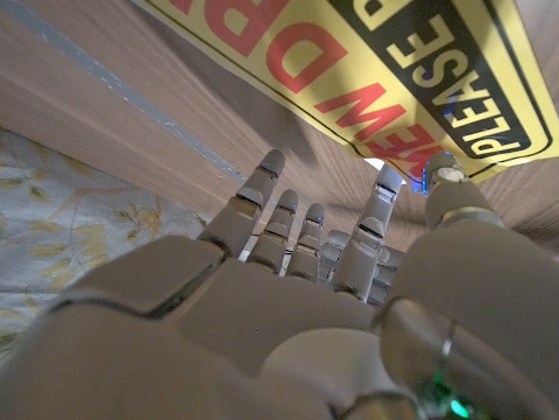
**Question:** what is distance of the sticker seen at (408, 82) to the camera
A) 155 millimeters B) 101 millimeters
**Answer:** B

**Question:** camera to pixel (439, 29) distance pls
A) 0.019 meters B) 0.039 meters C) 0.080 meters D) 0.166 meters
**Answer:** C

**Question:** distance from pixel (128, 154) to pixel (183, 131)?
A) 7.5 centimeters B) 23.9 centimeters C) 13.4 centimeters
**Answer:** C

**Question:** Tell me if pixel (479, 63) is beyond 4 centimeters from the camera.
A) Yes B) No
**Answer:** A

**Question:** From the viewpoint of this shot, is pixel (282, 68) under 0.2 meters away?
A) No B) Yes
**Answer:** B

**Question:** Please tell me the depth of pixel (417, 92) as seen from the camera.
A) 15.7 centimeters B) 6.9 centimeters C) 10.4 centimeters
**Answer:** C

